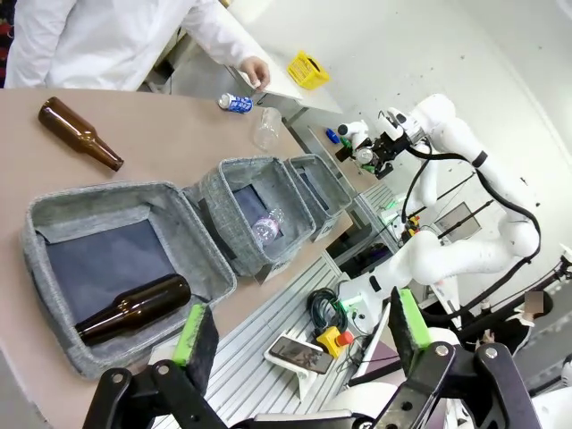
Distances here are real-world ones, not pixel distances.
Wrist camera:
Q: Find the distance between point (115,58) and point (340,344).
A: Just about 960 mm.
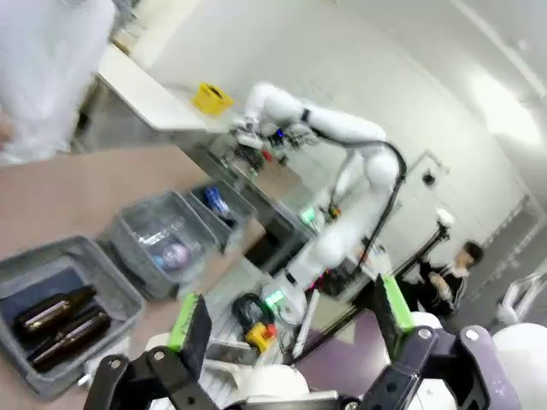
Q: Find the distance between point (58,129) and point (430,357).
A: Just about 996 mm.
